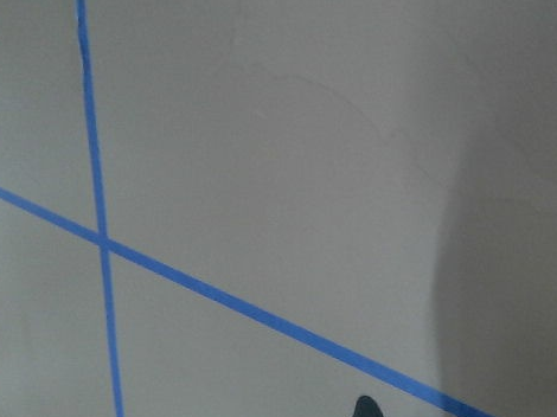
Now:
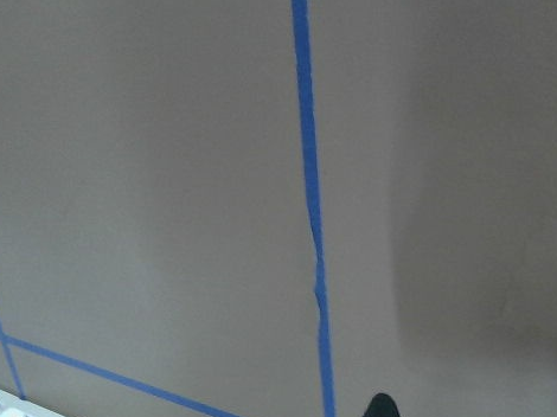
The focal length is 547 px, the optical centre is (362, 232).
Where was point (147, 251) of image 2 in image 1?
out of view
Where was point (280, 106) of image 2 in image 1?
out of view
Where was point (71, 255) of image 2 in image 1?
out of view
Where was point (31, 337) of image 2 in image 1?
out of view
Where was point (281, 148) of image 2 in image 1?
out of view
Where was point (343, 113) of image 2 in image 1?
out of view
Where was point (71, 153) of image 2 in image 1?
out of view
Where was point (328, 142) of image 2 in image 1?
out of view
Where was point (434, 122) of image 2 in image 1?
out of view
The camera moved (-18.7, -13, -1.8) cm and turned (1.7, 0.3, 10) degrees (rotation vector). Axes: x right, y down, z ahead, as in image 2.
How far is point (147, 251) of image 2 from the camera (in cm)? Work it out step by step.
In image 1: out of view, so can't triangulate
Estimated depth ≈ 40.6 cm
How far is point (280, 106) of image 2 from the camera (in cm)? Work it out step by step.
In image 1: out of view, so can't triangulate
Estimated depth ≈ 31.1 cm
